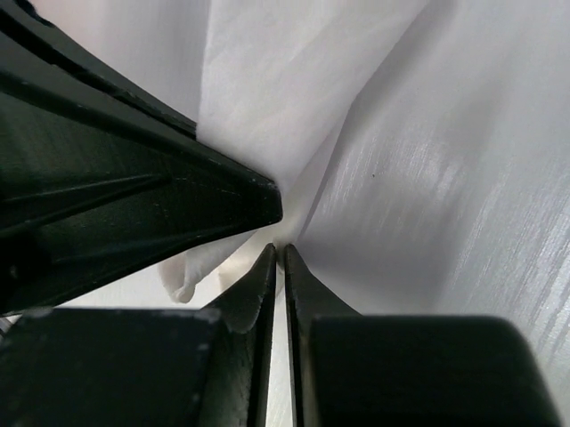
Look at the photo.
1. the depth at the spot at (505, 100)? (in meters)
0.106 m
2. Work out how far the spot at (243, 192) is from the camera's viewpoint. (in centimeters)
10.0 cm
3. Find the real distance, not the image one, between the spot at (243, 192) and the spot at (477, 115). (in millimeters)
78 mm
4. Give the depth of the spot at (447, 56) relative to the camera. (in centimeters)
11.3 cm
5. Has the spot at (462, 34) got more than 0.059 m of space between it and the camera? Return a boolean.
true
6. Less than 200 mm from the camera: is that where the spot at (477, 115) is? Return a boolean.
true
